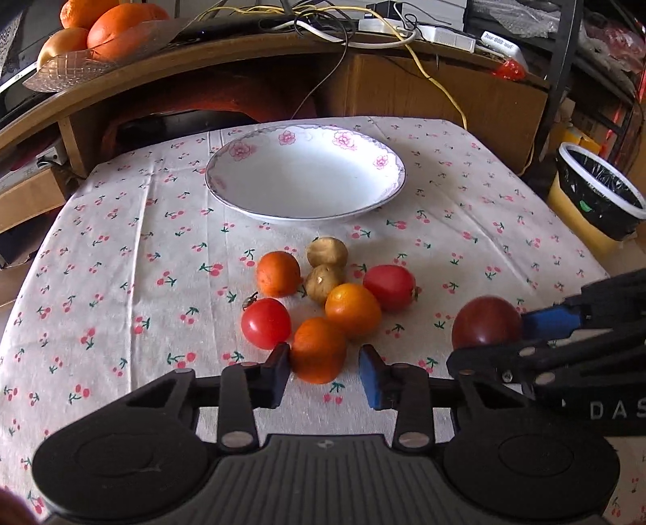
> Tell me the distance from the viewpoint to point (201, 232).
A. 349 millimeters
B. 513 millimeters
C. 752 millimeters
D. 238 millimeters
D. 238 millimeters
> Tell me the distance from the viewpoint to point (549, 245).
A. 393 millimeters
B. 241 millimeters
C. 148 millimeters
B. 241 millimeters
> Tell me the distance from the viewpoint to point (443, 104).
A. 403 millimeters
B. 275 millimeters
A. 403 millimeters
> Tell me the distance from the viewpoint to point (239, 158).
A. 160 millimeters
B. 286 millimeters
B. 286 millimeters
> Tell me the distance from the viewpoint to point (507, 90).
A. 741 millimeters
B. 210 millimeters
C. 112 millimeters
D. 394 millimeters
D. 394 millimeters
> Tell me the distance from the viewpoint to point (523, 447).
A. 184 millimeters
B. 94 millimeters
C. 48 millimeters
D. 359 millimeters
C. 48 millimeters
